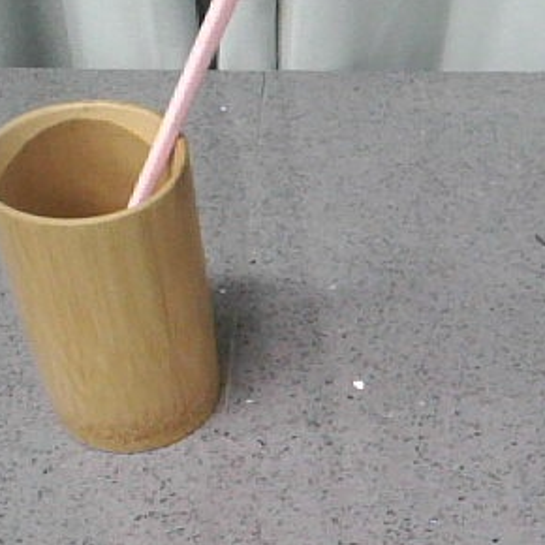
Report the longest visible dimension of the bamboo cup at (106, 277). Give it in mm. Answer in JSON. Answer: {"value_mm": 145}
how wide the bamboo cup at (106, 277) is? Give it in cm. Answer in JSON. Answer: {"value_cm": 7.2}
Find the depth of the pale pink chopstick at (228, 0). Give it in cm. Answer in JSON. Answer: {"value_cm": 32.2}
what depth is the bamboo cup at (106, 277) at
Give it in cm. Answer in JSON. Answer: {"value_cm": 33.2}
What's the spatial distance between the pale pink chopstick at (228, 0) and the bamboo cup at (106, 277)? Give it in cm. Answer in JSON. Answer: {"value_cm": 10.5}
